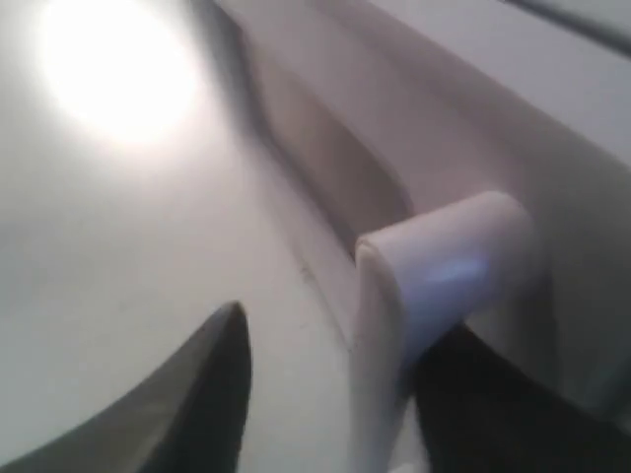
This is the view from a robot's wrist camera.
Q1. I want to know how far the spot at (19, 189) is from the camera. In centimetres, please.
A1. roughly 42.4 centimetres

Q2. How long would a straight line from the spot at (211, 178) to the spot at (234, 182) be, in centimetres?
A2. roughly 2.2 centimetres

Q3. Work out whether the spot at (121, 94) or the spot at (162, 447) is the more distant one.
A3. the spot at (121, 94)

Q4. What's the depth to the spot at (92, 128), in centimetres?
A4. roughly 48.4 centimetres

Q5. What's the z-distance of the spot at (211, 178) from the camera, in centimetres?
A5. roughly 43.5 centimetres

